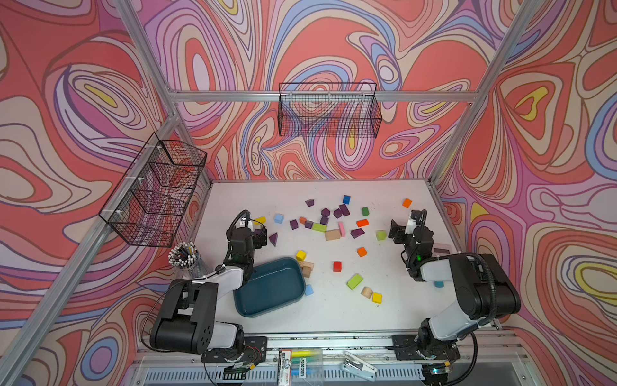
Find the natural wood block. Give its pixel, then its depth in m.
(330, 235), 1.016 m
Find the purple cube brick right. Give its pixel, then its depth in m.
(345, 210), 1.096 m
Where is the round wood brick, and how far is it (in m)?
(367, 291), 0.861 m
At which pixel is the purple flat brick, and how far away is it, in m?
(355, 233), 1.018 m
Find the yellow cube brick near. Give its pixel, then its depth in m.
(377, 298), 0.850 m
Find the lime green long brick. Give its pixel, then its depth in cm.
(322, 228), 104.4 cm
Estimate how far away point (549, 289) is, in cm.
65.7
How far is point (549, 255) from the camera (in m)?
0.657
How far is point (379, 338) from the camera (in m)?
0.784
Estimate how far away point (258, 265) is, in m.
0.867
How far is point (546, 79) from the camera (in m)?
0.661
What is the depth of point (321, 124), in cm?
102.9
